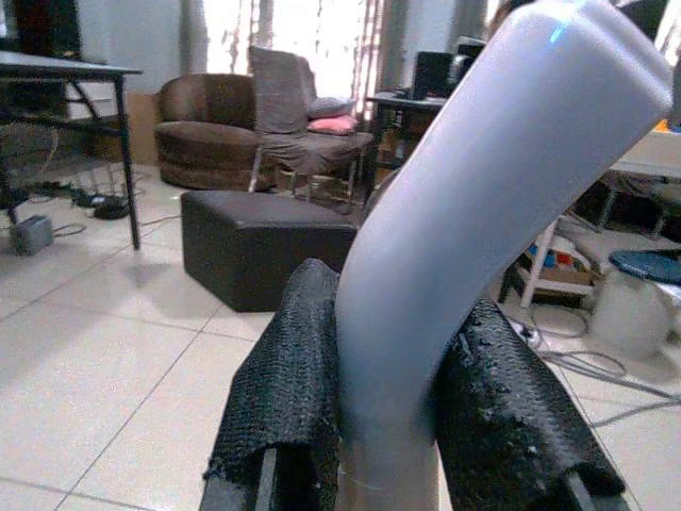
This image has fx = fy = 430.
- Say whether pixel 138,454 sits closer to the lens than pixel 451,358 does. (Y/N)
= N
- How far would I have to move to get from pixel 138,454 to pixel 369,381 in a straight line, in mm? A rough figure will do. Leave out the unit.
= 905
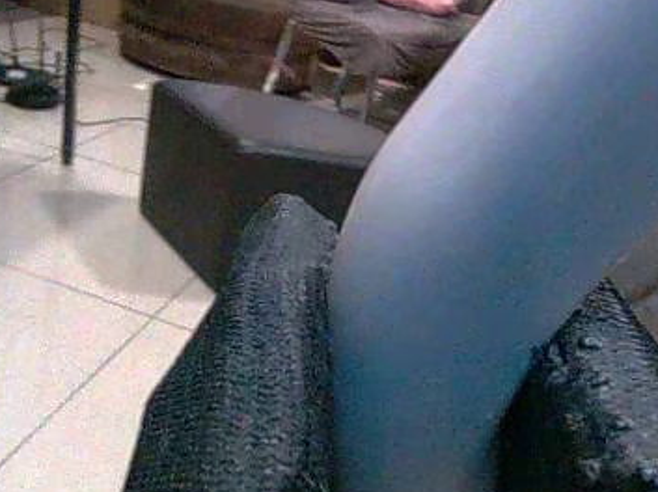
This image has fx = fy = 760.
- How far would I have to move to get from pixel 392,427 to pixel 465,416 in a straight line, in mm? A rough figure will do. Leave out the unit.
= 7
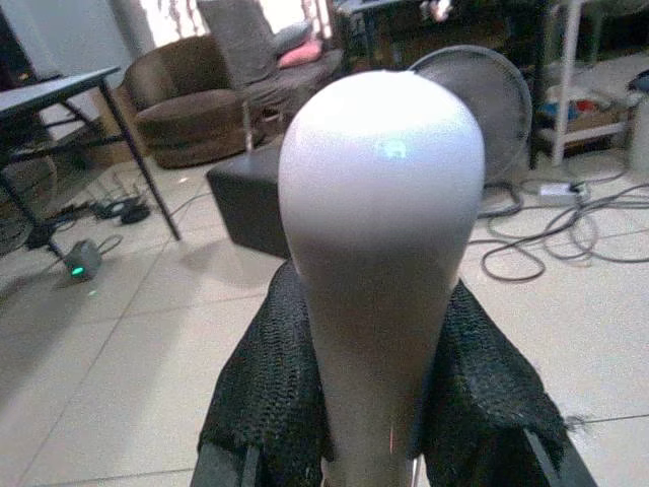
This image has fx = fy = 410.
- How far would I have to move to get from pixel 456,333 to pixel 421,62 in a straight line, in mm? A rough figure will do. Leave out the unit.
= 1283
